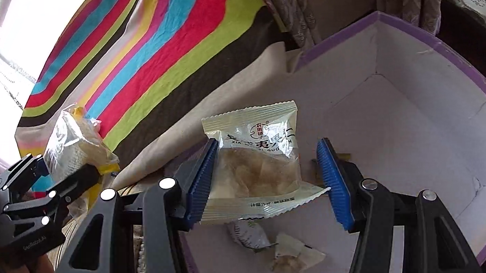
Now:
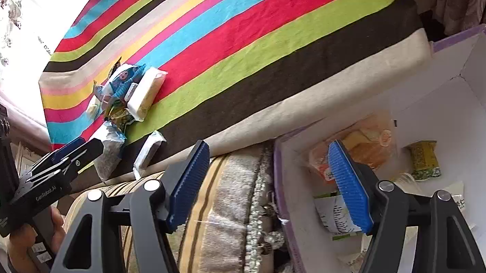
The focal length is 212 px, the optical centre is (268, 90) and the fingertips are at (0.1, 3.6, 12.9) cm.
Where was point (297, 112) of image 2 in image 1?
[167, 145]
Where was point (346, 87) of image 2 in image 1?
[199, 118]
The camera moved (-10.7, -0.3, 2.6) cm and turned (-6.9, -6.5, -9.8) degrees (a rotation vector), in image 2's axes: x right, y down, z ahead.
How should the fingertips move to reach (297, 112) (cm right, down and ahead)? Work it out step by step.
Match in image 1: (167, 145)
Lens distortion: too large to triangulate
Depth by eye ≈ 17.4 cm
Right of the camera = (x - centre x) × depth / focal length = (297 - 268) × 17.4 / 212 = 2.4 cm
Down from the camera = (y - centre y) × depth / focal length = (112 - 90) × 17.4 / 212 = 1.8 cm
From the fingertips = (right, down, depth) - fingertips = (2.4, 1.8, 17.4) - (0.1, 3.6, 12.9) = (2.3, -1.8, 4.5) cm
Between the fingers? no
